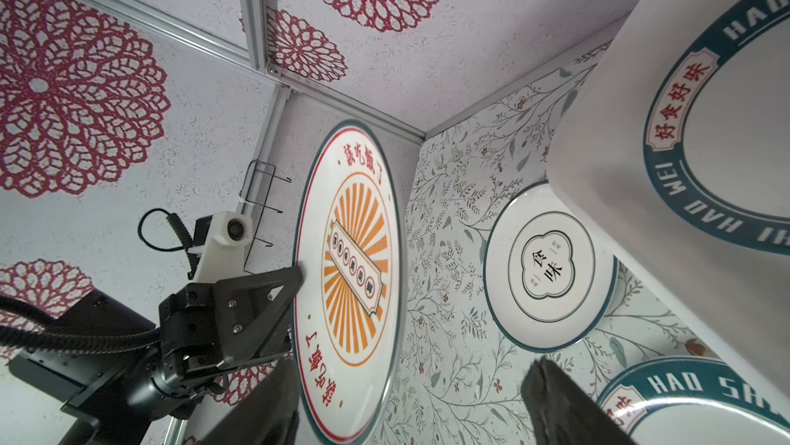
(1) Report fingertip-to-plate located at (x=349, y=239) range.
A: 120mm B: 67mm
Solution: A: 120mm
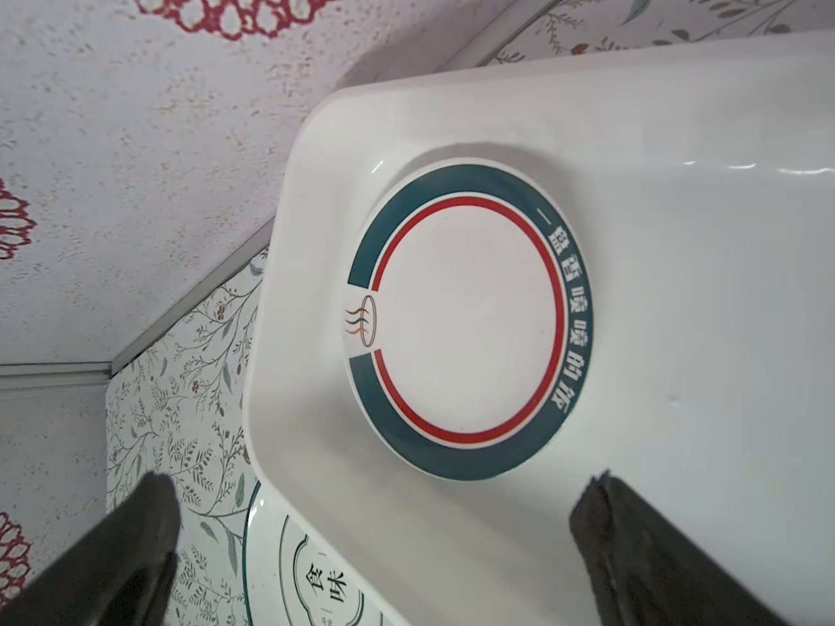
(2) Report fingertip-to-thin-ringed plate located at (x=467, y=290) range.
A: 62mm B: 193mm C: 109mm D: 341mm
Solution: B: 193mm
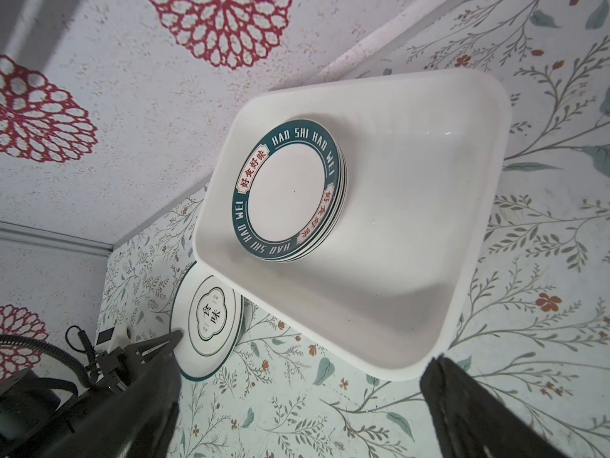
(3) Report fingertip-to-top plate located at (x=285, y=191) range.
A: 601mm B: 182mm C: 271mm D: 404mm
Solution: C: 271mm
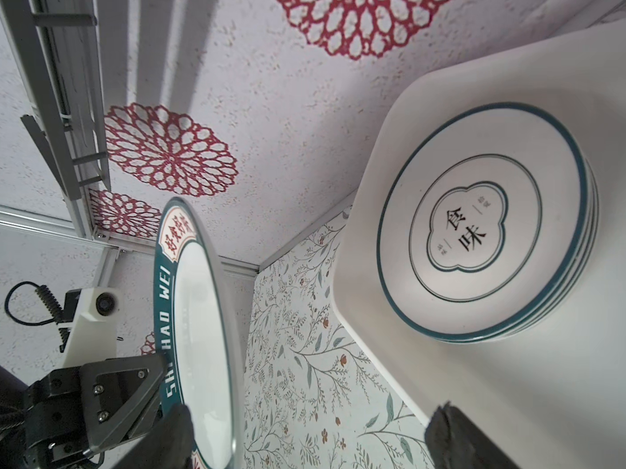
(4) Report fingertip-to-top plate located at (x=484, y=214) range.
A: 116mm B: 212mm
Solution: B: 212mm
